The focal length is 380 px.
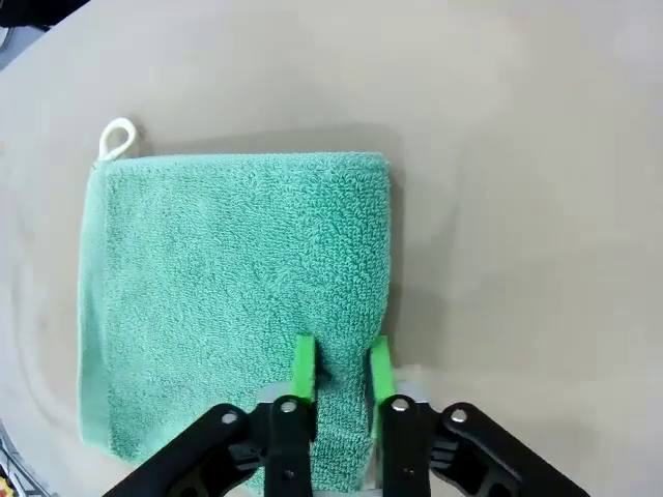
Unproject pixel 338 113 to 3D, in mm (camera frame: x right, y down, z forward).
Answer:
(2, -59, 147)

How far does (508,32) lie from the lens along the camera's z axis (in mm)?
117

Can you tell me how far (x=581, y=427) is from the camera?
0.130 metres

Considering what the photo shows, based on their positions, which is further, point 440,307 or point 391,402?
point 440,307

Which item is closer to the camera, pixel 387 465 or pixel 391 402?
pixel 387 465

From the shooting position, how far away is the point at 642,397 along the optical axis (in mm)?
118

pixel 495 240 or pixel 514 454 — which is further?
pixel 495 240

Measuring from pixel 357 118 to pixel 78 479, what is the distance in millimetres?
509

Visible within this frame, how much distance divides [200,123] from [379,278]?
11.8 cm

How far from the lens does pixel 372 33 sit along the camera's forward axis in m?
0.136

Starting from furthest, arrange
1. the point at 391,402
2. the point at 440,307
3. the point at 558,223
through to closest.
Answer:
the point at 440,307, the point at 558,223, the point at 391,402

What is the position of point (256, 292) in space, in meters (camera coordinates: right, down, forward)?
(-0.030, 0.014, 0.143)

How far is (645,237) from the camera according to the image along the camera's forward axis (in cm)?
11.1

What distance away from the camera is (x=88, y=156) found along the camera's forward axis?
20.9 cm

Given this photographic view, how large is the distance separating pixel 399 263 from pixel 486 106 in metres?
0.071

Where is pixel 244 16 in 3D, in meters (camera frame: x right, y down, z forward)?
(-0.043, -0.118, 0.154)

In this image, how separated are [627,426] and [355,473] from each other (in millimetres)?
129

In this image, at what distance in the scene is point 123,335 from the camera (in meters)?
0.163

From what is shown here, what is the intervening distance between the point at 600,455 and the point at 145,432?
0.750 ft

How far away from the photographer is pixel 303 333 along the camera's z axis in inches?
5.53

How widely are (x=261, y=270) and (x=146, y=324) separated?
6.8 centimetres

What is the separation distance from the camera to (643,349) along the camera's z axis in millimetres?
116

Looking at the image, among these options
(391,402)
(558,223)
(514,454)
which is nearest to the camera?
(514,454)
